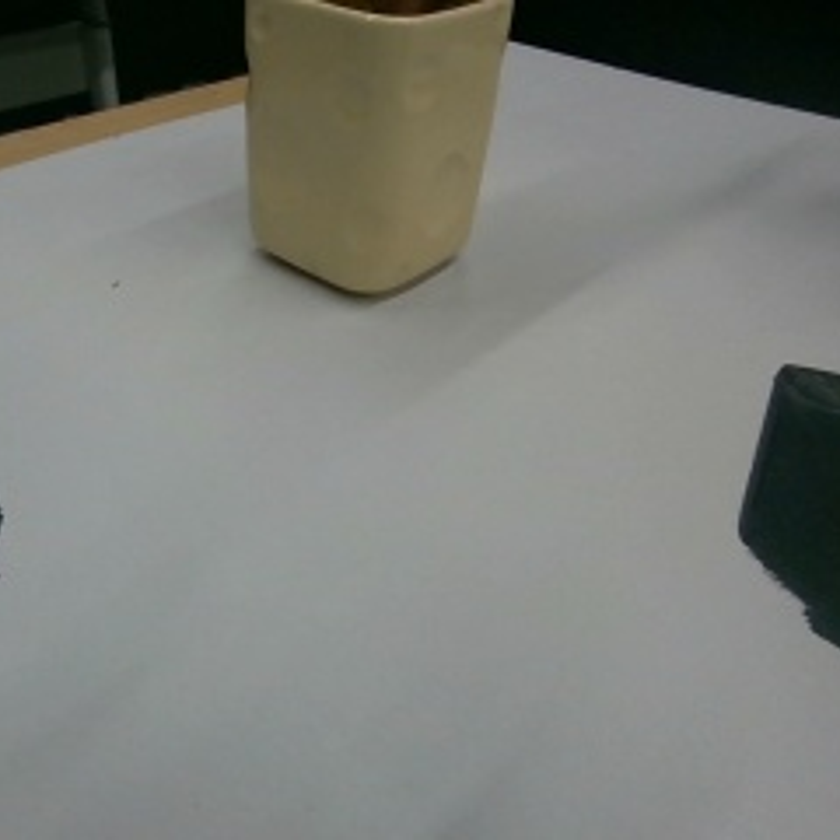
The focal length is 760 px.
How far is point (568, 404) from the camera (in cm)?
27.8
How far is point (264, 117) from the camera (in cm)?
30.0
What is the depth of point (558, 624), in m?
0.203
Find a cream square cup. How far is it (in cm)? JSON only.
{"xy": [376, 141], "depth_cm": 27.5}
